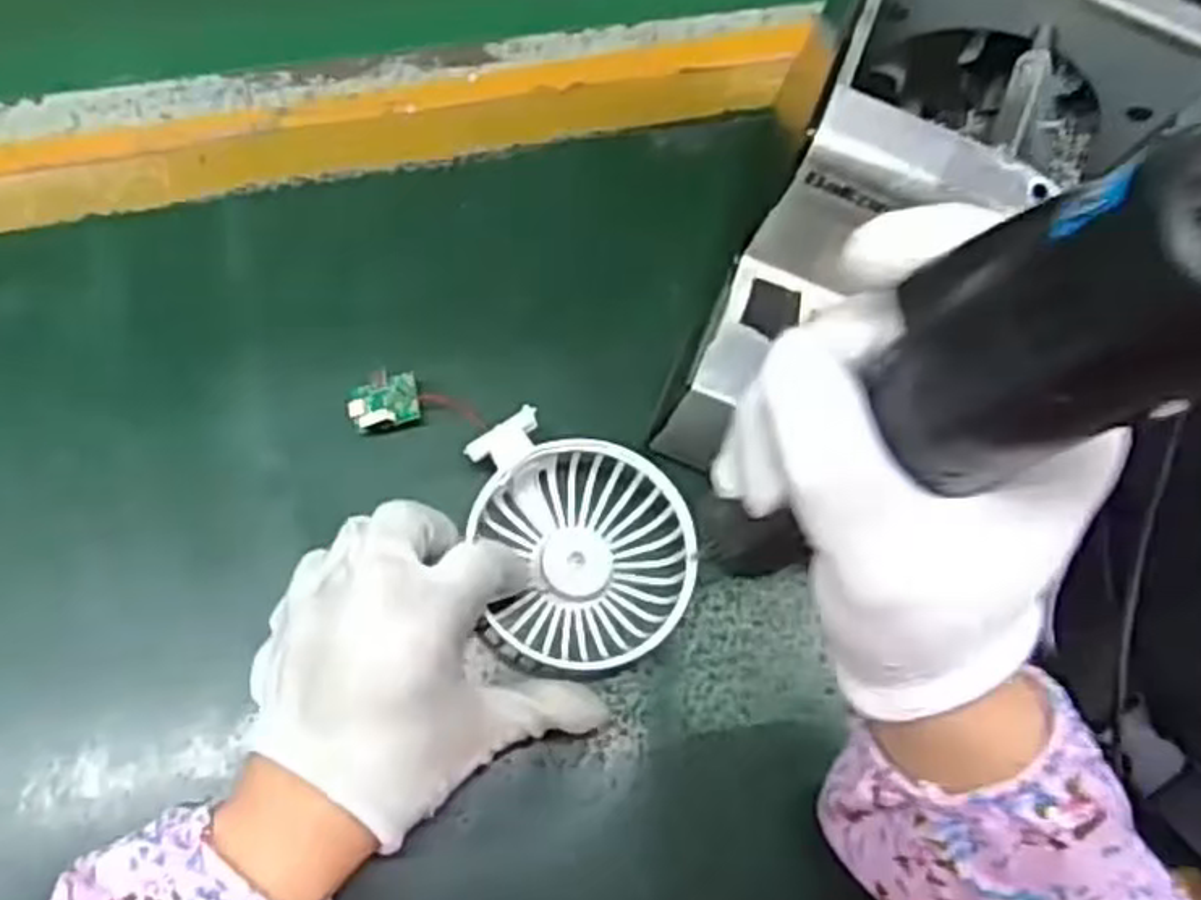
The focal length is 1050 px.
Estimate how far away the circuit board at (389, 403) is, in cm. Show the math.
Opposite edges: (345, 406), (422, 406)
Actual size ≈ 3.2 cm
Apparent size = 422 − 345 = 77 px
Distance = focal length × actual size / apparent size = 1050 × 3.2 / 77 = 43.6 cm
